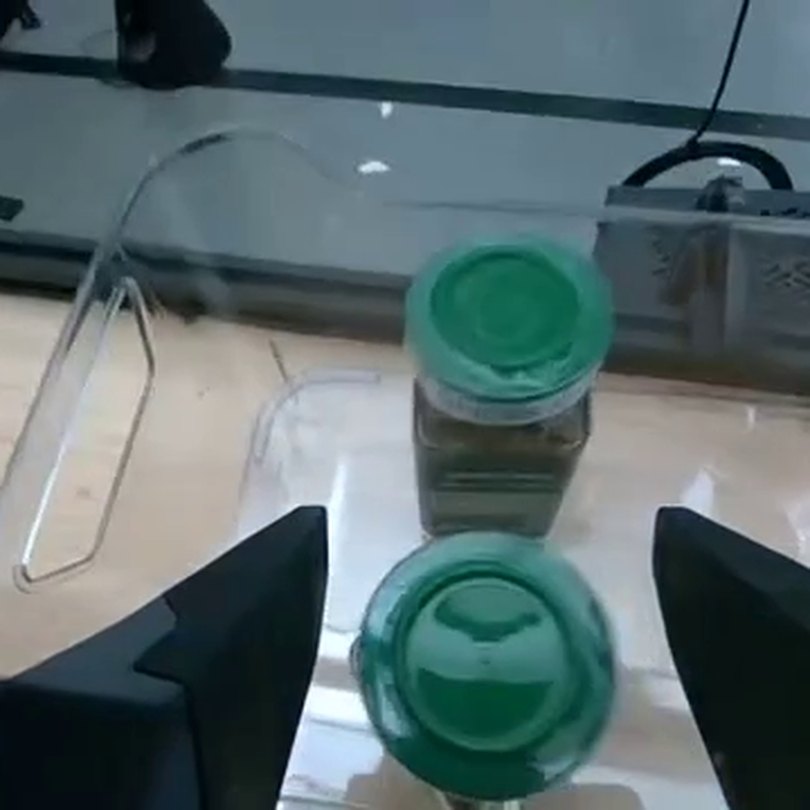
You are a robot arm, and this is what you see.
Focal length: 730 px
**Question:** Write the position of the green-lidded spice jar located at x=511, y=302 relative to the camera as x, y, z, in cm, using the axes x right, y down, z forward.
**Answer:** (2.0, -2.4, 16.2)

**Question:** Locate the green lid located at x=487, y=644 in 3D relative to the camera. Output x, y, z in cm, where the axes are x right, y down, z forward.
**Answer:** (1.2, 4.2, 12.9)

